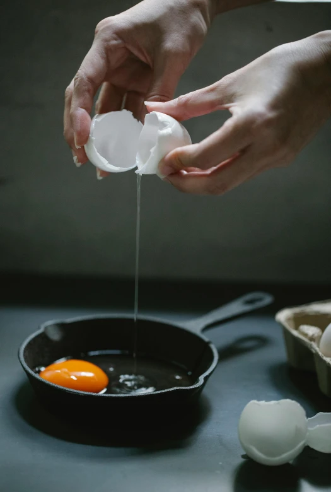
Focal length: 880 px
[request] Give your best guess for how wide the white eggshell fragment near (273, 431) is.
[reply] roughly 1.7 in
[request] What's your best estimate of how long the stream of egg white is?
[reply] roughly 6.1 in
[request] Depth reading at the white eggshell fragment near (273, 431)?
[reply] roughly 22.0 in
